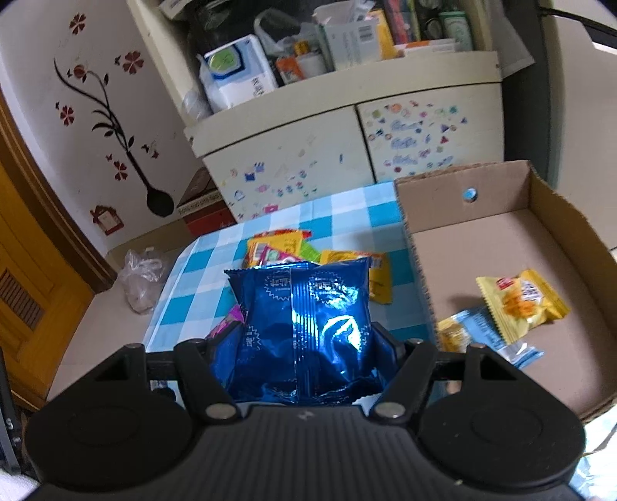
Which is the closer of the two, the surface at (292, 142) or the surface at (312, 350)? the surface at (312, 350)
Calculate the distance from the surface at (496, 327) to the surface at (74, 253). about 148.0cm
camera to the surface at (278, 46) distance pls about 39.7cm
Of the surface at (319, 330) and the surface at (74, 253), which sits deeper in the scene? the surface at (74, 253)
